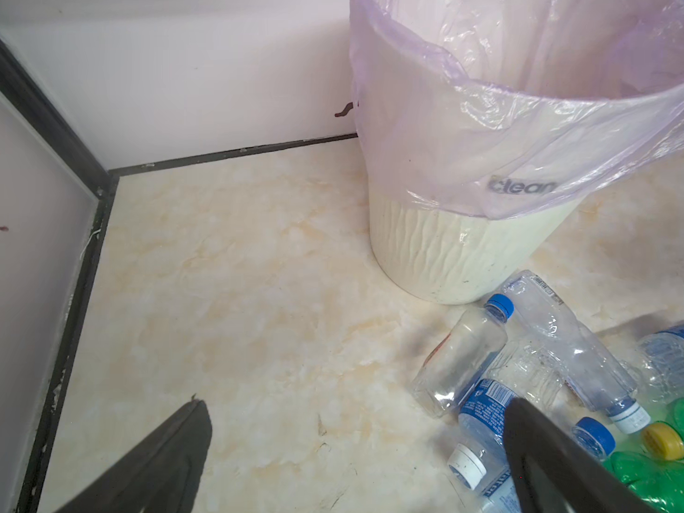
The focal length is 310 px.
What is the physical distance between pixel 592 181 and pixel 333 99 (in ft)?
1.576

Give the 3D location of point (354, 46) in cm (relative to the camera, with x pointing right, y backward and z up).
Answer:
(1.0, -24.5, 15.9)

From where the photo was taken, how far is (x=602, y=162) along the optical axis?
203 mm

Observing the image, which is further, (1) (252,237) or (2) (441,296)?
(1) (252,237)

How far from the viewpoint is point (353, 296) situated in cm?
43.9

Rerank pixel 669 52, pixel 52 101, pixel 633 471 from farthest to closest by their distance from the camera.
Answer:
pixel 52 101 > pixel 633 471 > pixel 669 52

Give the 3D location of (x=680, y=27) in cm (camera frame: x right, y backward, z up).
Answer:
(25.8, -21.9, 16.3)

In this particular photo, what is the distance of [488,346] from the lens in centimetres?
34.8

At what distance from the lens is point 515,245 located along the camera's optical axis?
300mm

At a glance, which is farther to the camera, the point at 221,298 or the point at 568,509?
the point at 221,298

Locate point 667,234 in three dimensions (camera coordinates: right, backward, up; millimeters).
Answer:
(518, -475, 32)

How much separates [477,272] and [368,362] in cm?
16.7

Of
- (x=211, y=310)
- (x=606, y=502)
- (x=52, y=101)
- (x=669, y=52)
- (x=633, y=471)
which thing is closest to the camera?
(x=606, y=502)

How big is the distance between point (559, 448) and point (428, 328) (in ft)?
1.142

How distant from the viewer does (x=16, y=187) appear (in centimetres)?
44.4

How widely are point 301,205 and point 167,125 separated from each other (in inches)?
11.15

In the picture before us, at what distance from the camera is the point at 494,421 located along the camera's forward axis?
0.301 m

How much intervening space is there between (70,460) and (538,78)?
0.661m

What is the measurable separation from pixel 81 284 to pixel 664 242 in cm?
91.2

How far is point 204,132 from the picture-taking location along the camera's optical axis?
0.583m

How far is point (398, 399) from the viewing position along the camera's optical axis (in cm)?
37.1

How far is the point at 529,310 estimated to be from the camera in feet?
1.238

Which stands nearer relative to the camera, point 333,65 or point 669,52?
point 669,52
